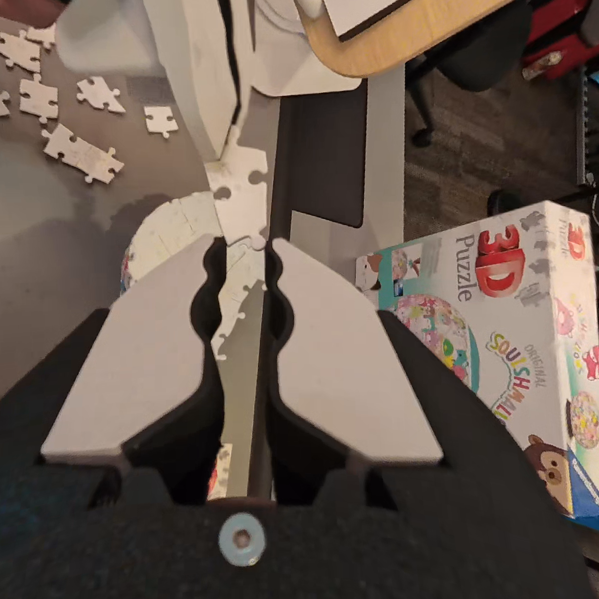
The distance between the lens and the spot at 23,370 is 257 millimeters.
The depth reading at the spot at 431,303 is 346 millimeters.
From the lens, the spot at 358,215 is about 448 millimeters away.
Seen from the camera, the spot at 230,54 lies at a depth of 133 millimeters.
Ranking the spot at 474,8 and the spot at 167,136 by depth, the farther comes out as the spot at 167,136.
